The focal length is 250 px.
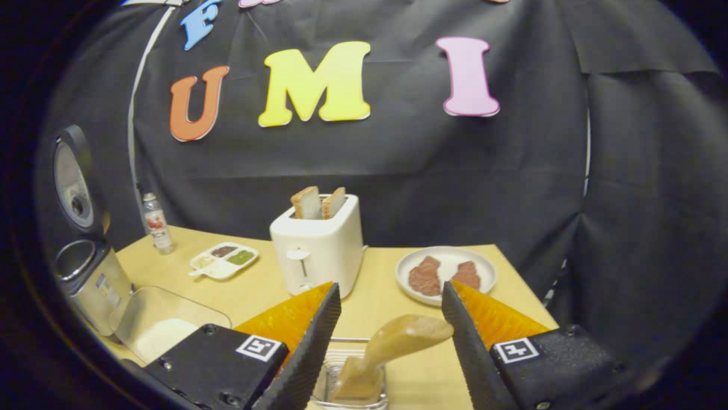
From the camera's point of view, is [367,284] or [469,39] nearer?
[367,284]

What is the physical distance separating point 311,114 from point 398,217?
43.6cm

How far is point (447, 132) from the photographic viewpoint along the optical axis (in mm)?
612

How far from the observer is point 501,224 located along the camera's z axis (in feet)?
2.199

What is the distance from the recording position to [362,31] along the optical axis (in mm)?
583

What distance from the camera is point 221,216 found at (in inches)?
30.14

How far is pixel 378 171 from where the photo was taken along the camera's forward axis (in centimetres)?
67.2

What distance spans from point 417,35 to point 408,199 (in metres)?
0.597

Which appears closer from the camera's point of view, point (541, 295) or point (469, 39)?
point (469, 39)

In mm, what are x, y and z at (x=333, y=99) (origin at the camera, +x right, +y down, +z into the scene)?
(-97, -350, 645)

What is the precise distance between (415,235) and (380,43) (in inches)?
27.48

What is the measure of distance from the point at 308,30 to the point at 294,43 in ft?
0.242

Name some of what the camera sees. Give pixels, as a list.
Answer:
- chopstick holder (351, 396)

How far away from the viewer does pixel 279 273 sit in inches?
19.80

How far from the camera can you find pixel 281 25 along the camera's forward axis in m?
0.581

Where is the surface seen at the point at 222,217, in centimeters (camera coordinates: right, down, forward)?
(-51.9, 5.6, 76.6)

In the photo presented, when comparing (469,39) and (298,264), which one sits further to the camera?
(469,39)

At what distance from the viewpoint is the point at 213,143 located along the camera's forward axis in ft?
2.287
